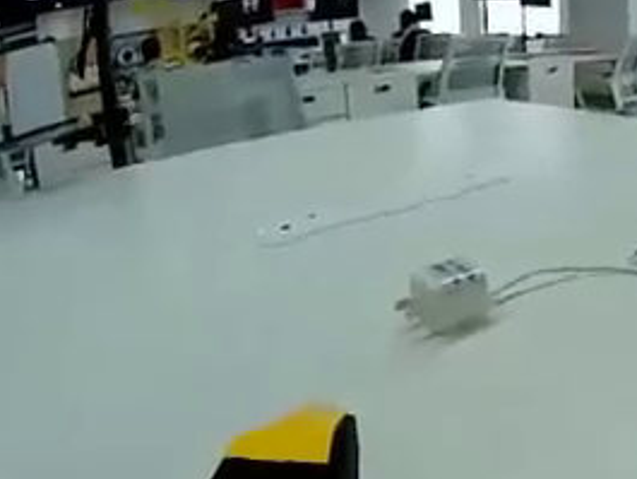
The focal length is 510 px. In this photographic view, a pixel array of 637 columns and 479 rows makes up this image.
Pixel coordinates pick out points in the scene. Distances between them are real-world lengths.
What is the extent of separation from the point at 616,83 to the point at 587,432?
371.7 cm

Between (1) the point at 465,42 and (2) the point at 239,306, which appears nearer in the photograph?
(2) the point at 239,306

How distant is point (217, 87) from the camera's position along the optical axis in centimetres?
155.9

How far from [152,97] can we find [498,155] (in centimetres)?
123.8

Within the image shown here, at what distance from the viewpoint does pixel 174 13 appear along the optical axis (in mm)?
5925

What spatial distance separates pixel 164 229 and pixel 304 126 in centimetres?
111.2

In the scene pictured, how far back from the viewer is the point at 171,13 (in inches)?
233.36

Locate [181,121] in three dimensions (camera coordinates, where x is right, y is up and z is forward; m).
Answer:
(-0.446, 0.345, 1.529)

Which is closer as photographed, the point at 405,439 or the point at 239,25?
the point at 405,439

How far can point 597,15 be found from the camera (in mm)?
3701

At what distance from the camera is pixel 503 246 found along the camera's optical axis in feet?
1.347

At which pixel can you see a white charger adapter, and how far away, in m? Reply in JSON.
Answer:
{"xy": [448, 297], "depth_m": 0.304}

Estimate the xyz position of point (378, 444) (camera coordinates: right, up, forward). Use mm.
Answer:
(23, -100, 234)

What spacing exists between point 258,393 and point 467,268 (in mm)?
151

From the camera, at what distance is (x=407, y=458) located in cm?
22.1

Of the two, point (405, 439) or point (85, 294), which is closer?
point (405, 439)

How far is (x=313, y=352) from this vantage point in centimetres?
31.9

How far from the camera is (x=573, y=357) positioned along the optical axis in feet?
0.837

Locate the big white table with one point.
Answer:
(56, 333)

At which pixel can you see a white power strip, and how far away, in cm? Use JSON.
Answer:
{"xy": [296, 227], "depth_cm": 53.6}
